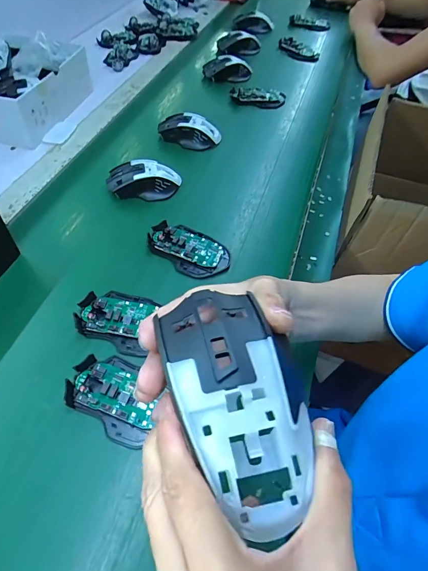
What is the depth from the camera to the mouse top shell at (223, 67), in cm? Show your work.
Edge pixels: (202, 68), (251, 69)
Actual size parallel to the image plane ≈ 11.4 cm
Size in pixels = √((251 - 202)² + (69 - 68)²) = 49 px
Focal length ≈ 350 px
Distance = focal length · actual size / size in pixels = 350 · 11.4 / 49 = 81.4 cm
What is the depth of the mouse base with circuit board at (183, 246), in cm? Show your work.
Edge pixels: (148, 233), (227, 270)
Actual size parallel to the image plane ≈ 12.1 cm
Size in pixels = √((227 - 148)² + (270 - 233)²) = 87 px
Distance = focal length · actual size / size in pixels = 350 · 12.1 / 87 = 48.7 cm
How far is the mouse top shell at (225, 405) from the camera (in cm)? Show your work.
Edge pixels: (196, 292), (289, 538)
Actual size parallel to the image plane ≈ 12.6 cm
Size in pixels = √((289 - 196)² + (538 - 292)²) = 263 px
Distance = focal length · actual size / size in pixels = 350 · 12.6 / 263 = 16.8 cm
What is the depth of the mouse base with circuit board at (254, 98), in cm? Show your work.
Edge pixels: (229, 94), (285, 102)
Actual size parallel to the image plane ≈ 11.9 cm
Size in pixels = √((285 - 229)² + (102 - 94)²) = 57 px
Distance = focal length · actual size / size in pixels = 350 · 11.9 / 57 = 73.1 cm
